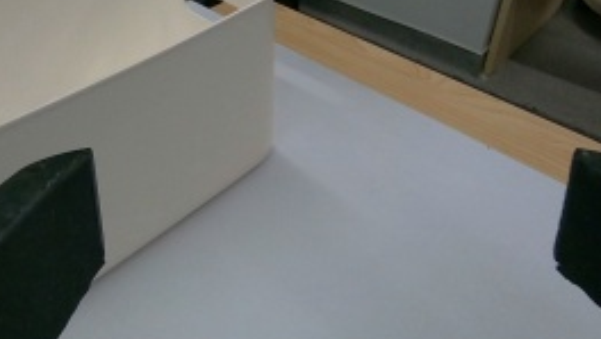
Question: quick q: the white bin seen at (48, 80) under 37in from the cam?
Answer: yes

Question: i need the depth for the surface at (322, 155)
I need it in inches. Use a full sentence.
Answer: The estimated depth of the surface at (322, 155) from the camera is 16.1in.

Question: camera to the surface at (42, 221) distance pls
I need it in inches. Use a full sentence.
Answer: Along the camera's viewing axis, the surface at (42, 221) is 2.8in out.

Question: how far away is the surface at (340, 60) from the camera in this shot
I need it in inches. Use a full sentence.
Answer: From where the picture was taken, the surface at (340, 60) is about 21.3in away.

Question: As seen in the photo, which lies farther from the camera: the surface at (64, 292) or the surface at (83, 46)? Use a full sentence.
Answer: Measured from the camera, the farther of the surface at (64, 292) and the surface at (83, 46) is the surface at (83, 46).

